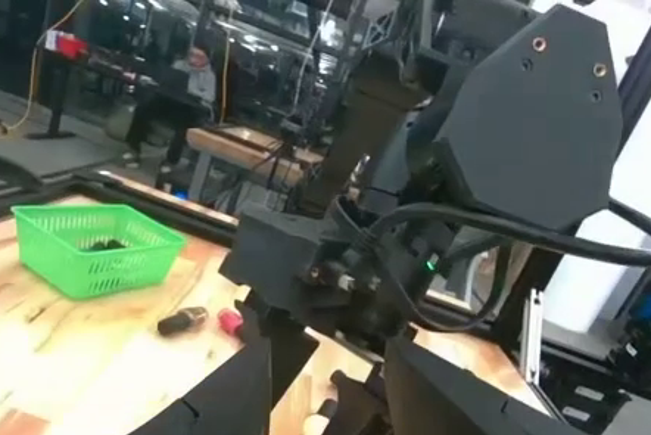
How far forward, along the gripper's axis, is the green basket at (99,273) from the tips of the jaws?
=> About 33.6 centimeters.
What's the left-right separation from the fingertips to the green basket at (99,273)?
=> Close to 19.7 centimeters left.
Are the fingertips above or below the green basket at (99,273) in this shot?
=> In the shot, the fingertips are below the green basket at (99,273).
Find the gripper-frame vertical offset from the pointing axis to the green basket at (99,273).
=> Shift 10.6 centimeters down.
